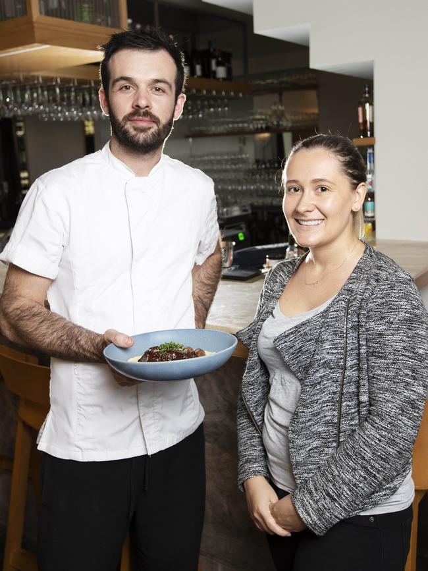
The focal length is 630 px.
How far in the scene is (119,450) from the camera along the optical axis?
4.93 ft

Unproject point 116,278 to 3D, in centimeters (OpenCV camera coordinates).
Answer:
(-23, -2, 150)

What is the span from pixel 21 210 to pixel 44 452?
60 cm

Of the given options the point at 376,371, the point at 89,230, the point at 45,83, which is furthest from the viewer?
the point at 45,83

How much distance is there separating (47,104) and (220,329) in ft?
10.5

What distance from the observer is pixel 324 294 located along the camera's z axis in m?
1.36

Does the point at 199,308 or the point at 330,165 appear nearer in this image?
the point at 330,165

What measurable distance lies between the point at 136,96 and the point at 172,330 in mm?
558

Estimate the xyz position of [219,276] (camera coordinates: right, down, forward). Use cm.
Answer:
(2, -3, 186)

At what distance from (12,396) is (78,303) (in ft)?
4.35

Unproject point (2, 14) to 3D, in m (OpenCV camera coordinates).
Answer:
(-1.03, -1.31, 3.04)

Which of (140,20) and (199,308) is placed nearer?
(199,308)

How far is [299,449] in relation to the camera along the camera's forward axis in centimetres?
129

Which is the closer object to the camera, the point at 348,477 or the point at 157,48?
the point at 348,477

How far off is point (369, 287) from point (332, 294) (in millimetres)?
117

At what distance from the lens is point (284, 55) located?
7.00 meters

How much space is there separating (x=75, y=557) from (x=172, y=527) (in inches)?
9.7

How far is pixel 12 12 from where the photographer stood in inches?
118

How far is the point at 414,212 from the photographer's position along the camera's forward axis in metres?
3.33

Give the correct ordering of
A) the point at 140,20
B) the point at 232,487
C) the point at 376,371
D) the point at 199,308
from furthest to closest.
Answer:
1. the point at 140,20
2. the point at 232,487
3. the point at 199,308
4. the point at 376,371

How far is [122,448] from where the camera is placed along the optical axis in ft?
4.94

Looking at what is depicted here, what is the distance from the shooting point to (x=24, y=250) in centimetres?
142

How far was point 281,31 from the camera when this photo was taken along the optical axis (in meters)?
3.50
